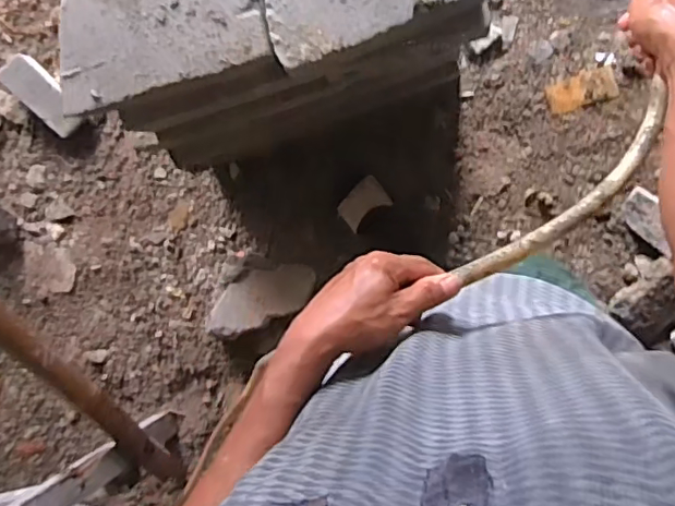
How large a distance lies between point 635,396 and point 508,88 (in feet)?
3.449

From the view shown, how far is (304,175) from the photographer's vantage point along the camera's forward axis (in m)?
1.298

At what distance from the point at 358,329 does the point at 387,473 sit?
0.165 metres

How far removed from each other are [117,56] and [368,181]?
0.589 m

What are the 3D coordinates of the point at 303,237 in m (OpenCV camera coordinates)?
(-0.071, -0.040, 1.335)

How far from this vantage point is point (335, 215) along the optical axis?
1323 millimetres

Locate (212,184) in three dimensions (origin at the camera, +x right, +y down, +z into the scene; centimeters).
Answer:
(-28.3, -16.0, 139.0)

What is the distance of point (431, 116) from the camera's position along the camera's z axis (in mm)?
1236

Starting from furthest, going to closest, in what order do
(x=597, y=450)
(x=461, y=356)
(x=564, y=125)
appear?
(x=564, y=125), (x=461, y=356), (x=597, y=450)

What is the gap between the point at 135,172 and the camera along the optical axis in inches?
55.98

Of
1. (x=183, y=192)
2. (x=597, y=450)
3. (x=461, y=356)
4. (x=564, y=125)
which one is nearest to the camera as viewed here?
(x=597, y=450)

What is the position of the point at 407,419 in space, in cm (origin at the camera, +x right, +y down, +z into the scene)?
(3.9, 9.0, 34.4)

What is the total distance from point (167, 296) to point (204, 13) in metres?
0.778

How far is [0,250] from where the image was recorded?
4.782 feet

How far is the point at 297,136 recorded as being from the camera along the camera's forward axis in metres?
1.266

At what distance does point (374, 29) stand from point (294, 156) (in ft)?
1.722

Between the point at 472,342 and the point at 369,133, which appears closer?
the point at 472,342

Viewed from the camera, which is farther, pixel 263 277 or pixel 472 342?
pixel 263 277

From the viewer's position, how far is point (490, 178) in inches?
49.48

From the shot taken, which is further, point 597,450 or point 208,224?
point 208,224

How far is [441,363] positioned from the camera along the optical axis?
42.0 cm

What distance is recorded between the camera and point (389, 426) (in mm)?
336

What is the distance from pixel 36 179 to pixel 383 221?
0.831 m
